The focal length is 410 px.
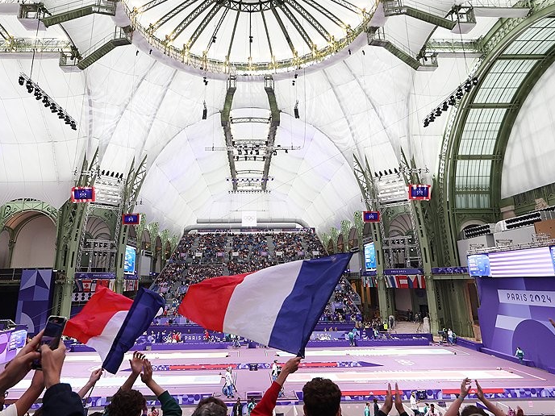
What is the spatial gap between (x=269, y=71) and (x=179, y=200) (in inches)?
1364

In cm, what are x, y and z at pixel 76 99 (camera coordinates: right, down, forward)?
(-1413, -764, 2754)

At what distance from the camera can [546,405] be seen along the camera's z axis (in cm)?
1373

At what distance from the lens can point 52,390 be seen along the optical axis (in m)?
2.44

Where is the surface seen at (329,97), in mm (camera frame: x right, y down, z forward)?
(3958, -8647, 31320)

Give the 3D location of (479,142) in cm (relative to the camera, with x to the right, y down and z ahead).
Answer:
(1565, -527, 3262)

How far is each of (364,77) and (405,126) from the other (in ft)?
18.0

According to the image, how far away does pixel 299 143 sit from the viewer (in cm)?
4492

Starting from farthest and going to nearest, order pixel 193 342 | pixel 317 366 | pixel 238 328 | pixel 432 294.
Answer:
pixel 432 294, pixel 193 342, pixel 317 366, pixel 238 328

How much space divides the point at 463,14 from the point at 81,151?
2742cm

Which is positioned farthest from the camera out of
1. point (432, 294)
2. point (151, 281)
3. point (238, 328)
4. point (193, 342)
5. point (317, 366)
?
point (151, 281)

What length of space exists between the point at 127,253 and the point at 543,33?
1380 inches

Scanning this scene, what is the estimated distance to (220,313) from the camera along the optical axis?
6.73 metres

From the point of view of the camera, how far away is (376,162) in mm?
34788

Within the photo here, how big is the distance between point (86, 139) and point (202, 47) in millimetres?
13648

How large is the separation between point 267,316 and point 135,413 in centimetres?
256

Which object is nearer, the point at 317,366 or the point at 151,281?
the point at 317,366

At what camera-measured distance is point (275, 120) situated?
97.5 ft

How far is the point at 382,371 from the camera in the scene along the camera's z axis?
19.9 metres

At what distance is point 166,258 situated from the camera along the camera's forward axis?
2283 inches

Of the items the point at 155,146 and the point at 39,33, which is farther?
the point at 155,146

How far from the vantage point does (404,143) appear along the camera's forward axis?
106 ft

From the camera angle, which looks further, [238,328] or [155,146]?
[155,146]
